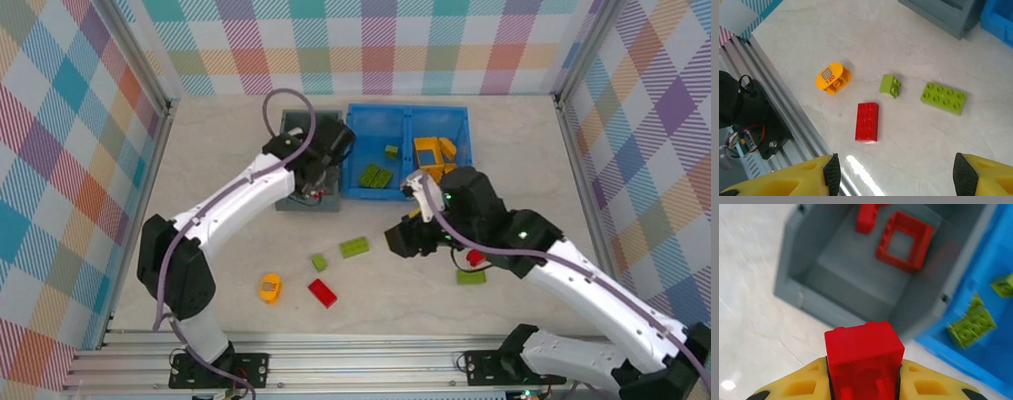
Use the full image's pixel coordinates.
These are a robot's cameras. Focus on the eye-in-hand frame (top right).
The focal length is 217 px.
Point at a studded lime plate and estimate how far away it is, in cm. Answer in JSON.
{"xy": [943, 98], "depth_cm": 32.8}
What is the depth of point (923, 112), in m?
0.35
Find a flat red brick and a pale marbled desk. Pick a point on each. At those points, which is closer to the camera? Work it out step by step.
Flat red brick: pixel (867, 121), depth ≈ 35.8 cm
Pale marbled desk: pixel (885, 22), depth ≈ 44.5 cm
Comparison: 35.8 < 44.5
Closer: flat red brick
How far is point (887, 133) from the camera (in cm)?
35.7
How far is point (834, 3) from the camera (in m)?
0.52
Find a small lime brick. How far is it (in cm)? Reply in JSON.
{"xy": [890, 86], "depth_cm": 35.2}
